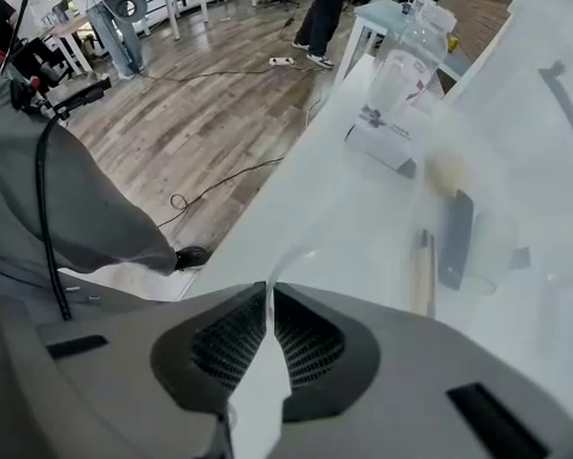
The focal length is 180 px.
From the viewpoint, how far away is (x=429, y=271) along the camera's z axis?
0.206 meters

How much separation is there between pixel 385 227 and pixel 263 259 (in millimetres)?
150

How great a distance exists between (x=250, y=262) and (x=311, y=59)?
2.008 m

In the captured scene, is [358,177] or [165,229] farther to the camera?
[165,229]

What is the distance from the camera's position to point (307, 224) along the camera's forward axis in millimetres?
201

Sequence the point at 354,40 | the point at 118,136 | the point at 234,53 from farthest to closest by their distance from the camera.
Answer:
the point at 234,53 → the point at 118,136 → the point at 354,40

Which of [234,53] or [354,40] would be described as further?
[234,53]

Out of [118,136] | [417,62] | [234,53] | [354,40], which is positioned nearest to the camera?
[417,62]

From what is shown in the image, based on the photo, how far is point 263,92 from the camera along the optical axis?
1.154 meters

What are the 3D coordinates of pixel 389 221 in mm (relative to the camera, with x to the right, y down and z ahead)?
(128, -8, 215)

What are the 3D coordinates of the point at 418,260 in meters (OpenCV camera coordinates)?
(0.164, 0.043, 0.208)

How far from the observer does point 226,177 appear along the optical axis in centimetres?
99.0

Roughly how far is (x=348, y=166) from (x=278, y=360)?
0.760 ft

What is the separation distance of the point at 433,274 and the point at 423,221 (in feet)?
0.231

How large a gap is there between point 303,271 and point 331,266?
1.19 inches

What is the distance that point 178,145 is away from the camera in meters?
0.983

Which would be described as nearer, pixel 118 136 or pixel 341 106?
pixel 341 106

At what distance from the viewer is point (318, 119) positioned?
0.237 metres

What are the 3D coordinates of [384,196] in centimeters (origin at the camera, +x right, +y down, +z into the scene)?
(12.7, -3.9, 22.1)

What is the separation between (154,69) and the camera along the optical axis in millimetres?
1087

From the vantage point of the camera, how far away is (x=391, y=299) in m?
0.194

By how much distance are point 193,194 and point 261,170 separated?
424 mm

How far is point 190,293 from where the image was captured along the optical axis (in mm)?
172
